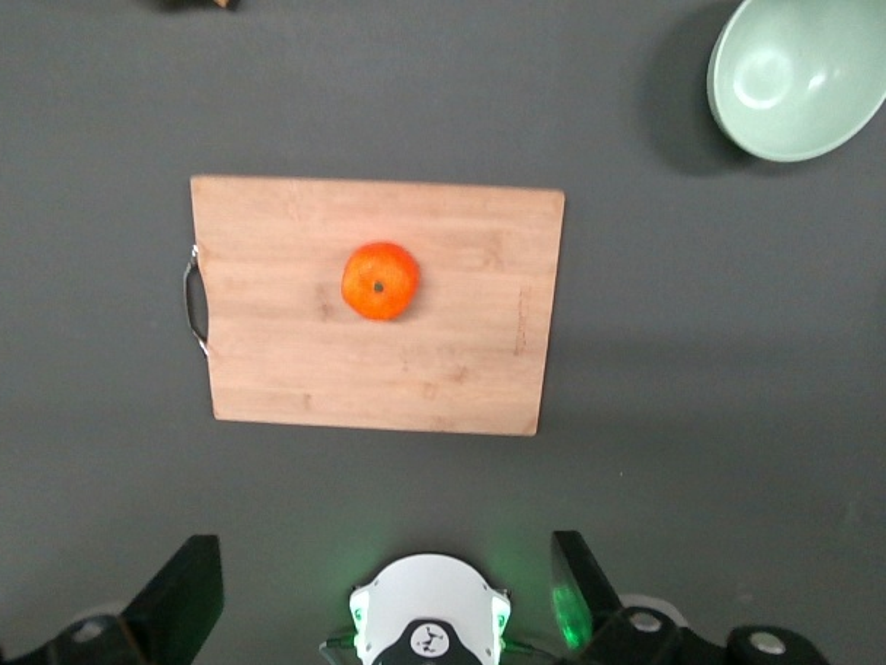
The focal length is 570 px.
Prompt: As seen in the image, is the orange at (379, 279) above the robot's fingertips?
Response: yes

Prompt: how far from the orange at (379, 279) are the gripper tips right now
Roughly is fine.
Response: ~326 millimeters

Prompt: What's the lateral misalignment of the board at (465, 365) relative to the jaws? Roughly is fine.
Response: right: 50 millimeters

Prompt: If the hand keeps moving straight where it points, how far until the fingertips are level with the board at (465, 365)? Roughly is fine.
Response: ~385 millimeters

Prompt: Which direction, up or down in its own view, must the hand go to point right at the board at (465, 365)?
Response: up

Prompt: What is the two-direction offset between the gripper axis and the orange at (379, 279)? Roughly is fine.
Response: left: 27 millimeters and up: 98 millimeters

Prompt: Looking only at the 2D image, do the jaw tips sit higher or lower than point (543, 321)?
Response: lower

